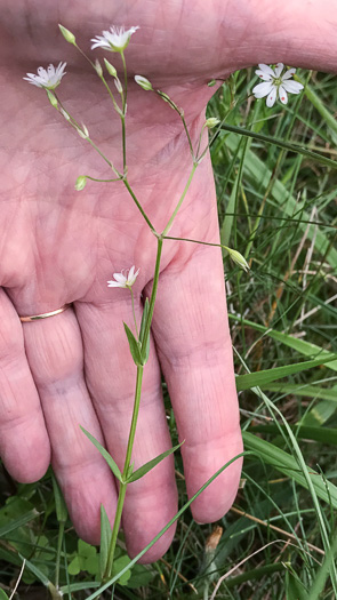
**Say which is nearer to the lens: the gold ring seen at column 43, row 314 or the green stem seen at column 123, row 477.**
the green stem

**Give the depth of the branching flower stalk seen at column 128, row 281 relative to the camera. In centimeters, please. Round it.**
roughly 31 cm

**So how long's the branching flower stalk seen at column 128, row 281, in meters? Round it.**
roughly 0.15 m

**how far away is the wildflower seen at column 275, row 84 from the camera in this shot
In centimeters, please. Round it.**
roughly 33 cm

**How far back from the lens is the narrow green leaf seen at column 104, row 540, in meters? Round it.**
roughly 0.32 m

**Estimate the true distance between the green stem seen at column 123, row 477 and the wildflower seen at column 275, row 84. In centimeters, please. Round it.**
roughly 12 cm

